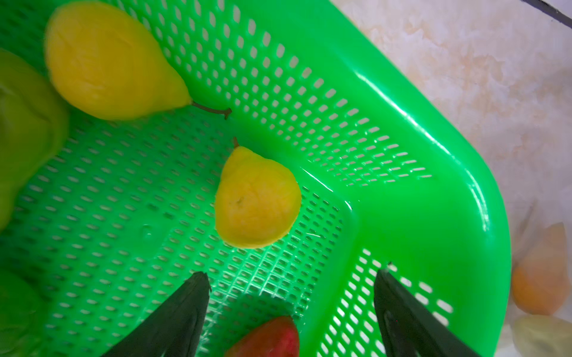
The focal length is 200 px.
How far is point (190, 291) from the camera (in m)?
0.08
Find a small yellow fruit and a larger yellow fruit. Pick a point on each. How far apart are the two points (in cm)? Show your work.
Small yellow fruit: pixel (257, 198), depth ≈ 11.0 cm
Larger yellow fruit: pixel (105, 62), depth ≈ 9.2 cm
Offset in the image plane ≈ 9.1 cm
Depth offset = 11.0 - 9.2 = 1.8 cm
Straight-line distance = √(offset in the image plane² + depth offset²) = √(9.1² + 1.8²) = 9.3 cm
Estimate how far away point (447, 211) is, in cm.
12.2
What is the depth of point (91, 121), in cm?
12.8
